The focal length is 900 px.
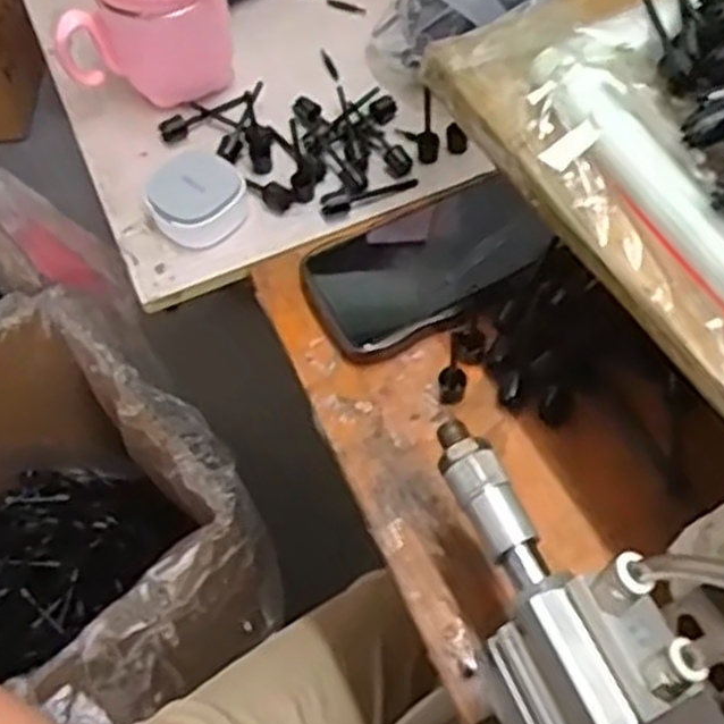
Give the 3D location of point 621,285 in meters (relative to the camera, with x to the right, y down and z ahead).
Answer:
(0.101, -0.030, 0.347)

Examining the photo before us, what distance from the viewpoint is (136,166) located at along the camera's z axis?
57.9 cm

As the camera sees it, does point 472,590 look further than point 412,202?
No

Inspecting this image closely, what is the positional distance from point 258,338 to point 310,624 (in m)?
0.641

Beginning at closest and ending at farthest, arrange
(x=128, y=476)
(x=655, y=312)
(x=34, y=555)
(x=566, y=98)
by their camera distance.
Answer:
(x=655, y=312) < (x=566, y=98) < (x=34, y=555) < (x=128, y=476)

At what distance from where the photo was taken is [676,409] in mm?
455

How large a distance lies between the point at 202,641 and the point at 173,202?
37.5cm

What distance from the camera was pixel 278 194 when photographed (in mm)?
550

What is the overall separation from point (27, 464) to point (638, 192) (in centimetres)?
80.2

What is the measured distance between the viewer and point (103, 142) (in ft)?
1.939

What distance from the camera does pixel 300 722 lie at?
1.873 feet

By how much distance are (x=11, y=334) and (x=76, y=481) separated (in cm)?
25.2

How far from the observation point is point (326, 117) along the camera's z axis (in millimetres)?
580

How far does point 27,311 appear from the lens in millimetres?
854

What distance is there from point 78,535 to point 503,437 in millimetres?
653

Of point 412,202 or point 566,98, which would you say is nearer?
point 566,98

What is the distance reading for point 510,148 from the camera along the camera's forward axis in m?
0.382

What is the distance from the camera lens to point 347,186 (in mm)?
549

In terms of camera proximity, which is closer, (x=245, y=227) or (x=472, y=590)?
(x=472, y=590)

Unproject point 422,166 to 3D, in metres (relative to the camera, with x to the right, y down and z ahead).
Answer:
(0.039, -0.125, 0.567)

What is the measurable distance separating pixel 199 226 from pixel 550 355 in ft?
0.716

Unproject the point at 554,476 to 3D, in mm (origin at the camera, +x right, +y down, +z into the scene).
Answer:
(96, 56, 453)

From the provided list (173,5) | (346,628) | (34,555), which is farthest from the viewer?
(34,555)
